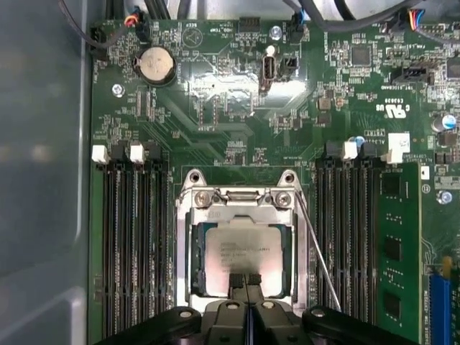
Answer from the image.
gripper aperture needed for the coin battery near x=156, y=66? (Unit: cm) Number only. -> 2.5
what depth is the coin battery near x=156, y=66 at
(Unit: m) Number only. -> 0.165
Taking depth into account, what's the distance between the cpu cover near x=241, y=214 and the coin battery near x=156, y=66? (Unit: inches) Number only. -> 3.9
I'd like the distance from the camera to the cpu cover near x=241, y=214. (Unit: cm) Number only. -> 16.1
